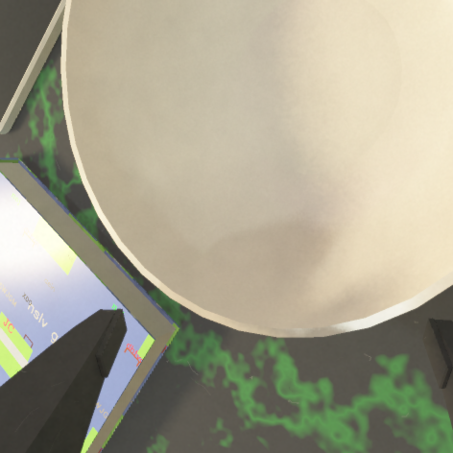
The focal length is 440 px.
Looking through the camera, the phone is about 26.1 centimeters away.
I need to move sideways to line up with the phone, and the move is 16.2 centimeters to the left.
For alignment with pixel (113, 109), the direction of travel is left.
